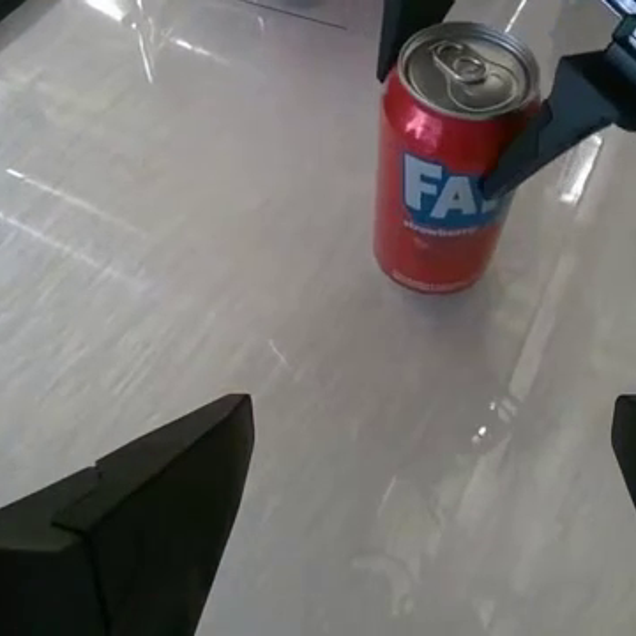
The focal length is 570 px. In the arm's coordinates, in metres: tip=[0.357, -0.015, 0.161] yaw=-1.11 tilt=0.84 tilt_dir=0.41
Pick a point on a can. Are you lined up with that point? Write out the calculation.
Can: at (461, 82)
Where the gripper would land if lowered vertically: (396, 542)
Error right in the picture: about 0.019 m
Error up in the picture: about 0.145 m
Picture right, in the arm's axes = (cos(yaw), sin(yaw)) = (cos(-1.11), sin(-1.11)) = (0.445, -0.896)
Picture up, in the arm's axes = (-sin(yaw), cos(yaw)) = (0.896, 0.445)
Move = error right * picture right + error up * picture up = 0.019 * (0.445, -0.896) + 0.145 * (0.896, 0.445) = (0.138, 0.048) m
Goal = tip + move = (0.357, -0.015) + (0.138, 0.048) = (0.495, 0.033) m
Length of the move = sqrt(0.138^2 + 0.048^2) = 0.146 m
Lined up (within 0.02 m)? 0.146 >= 0.02, so no
